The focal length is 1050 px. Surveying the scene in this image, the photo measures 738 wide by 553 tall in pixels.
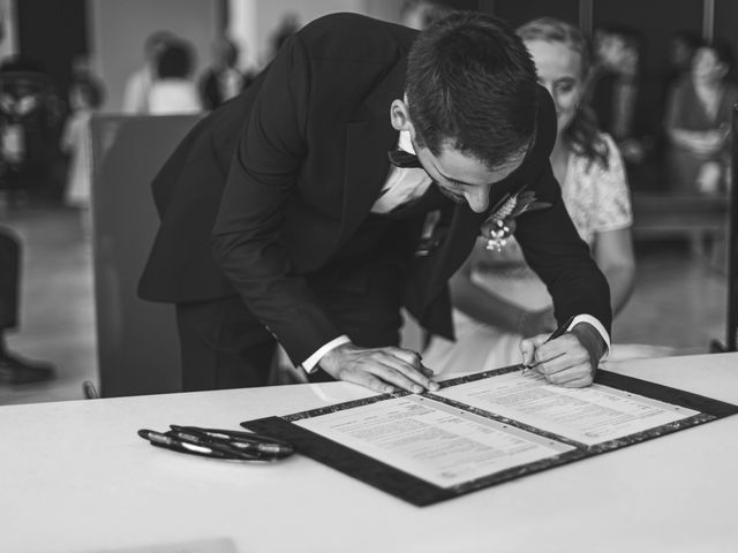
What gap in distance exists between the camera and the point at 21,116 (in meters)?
2.98

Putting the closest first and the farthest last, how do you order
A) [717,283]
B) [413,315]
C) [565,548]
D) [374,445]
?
[565,548] < [374,445] < [413,315] < [717,283]

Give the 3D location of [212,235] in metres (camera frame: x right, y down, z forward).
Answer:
(-0.26, -0.07, 1.73)

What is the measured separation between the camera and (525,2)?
29.9 feet

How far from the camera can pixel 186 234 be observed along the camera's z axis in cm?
198

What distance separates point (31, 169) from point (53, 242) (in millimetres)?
4258

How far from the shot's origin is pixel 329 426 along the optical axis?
124 centimetres

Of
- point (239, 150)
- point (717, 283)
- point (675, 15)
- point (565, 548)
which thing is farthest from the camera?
point (675, 15)

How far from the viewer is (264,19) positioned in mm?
9992

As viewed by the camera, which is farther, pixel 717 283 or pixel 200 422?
pixel 717 283

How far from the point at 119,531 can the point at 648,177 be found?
5.33m

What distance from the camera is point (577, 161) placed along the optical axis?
7.72 ft

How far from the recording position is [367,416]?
1.28 metres

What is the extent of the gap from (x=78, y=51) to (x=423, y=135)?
1308 centimetres

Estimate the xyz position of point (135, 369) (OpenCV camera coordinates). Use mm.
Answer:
(-493, 196, 2207)

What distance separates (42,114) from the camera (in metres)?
3.12

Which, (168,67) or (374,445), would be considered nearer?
(374,445)

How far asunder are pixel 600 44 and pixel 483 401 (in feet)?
22.0

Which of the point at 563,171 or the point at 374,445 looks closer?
the point at 374,445

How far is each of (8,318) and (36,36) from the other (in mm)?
10442

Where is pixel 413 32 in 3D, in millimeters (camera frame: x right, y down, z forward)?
(75, -411, 1761)

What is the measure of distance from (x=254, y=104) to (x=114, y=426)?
2.40ft

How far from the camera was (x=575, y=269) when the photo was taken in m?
1.75
